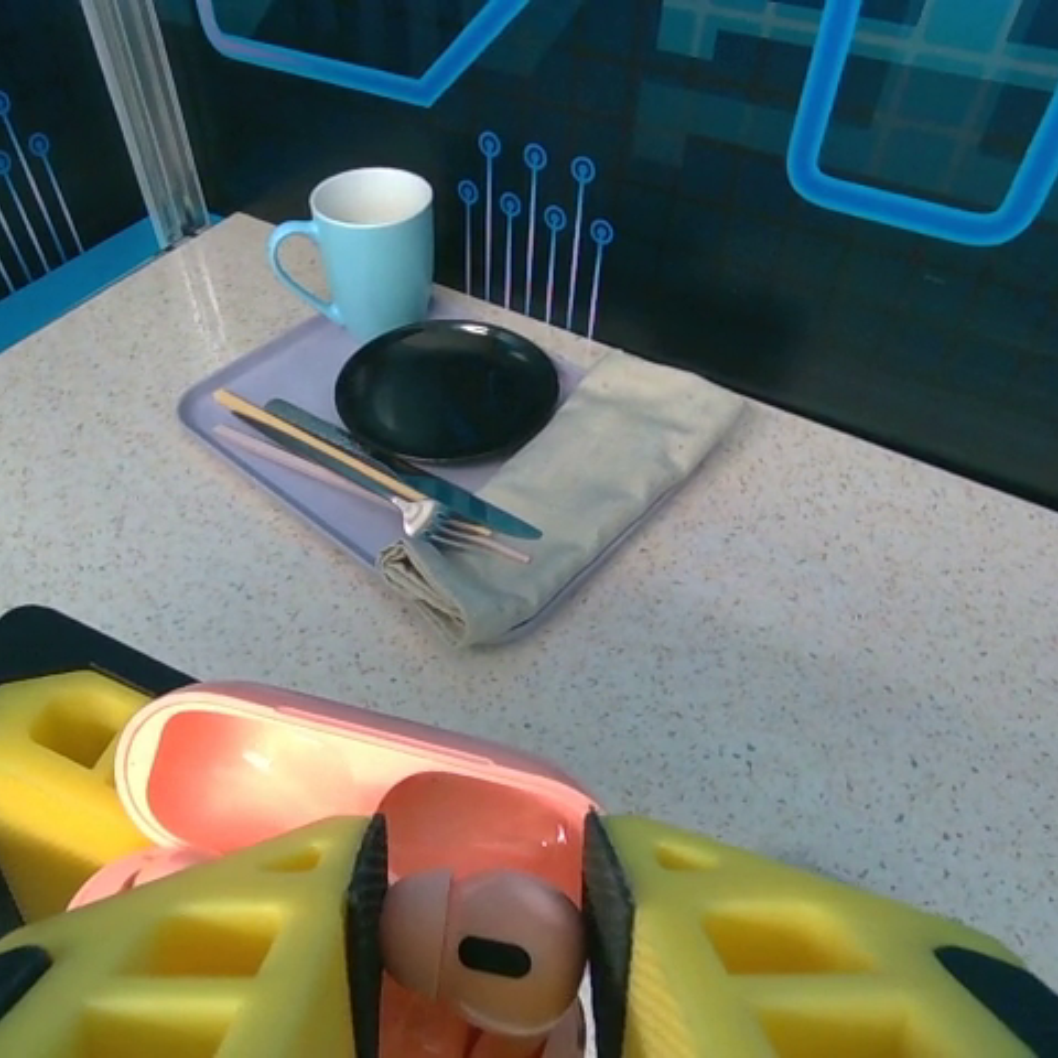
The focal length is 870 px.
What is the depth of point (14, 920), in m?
0.121
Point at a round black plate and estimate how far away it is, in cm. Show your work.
Location: (439, 391)
Opposite edges: (336, 385), (558, 397)
Span in the image = √((558 − 336)² + (397 − 385)²) = 222 px
Physical span ≈ 15.0 cm
Depth = focal length × physical span ÷ span in the image = 870 × 15.0 ÷ 222 = 58.8 cm
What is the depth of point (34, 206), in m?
0.714
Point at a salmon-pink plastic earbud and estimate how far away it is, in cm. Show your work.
Location: (490, 942)
Opposite edges: (387, 966), (585, 960)
Span in the image = √((585 − 387)² + (966 − 960)²) = 198 px
Physical span ≈ 1.9 cm
Depth = focal length × physical span ÷ span in the image = 870 × 1.9 ÷ 198 = 8.3 cm
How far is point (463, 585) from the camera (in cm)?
44.1
